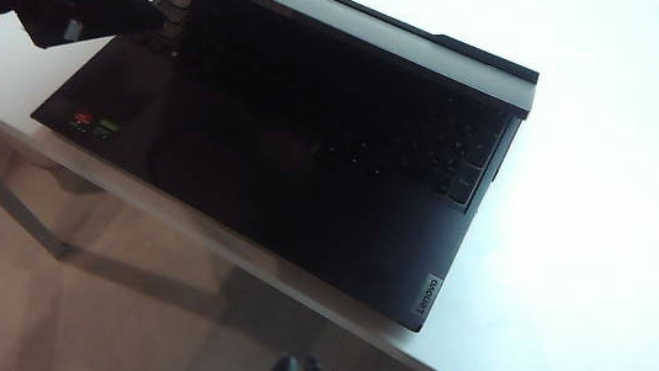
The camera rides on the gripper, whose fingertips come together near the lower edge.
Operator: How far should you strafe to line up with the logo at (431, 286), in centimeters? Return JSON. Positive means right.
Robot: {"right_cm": 6.4}
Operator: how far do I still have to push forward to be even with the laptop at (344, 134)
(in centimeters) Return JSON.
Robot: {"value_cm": 33.5}
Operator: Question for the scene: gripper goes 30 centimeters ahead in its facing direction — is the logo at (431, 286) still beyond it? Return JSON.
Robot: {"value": false}
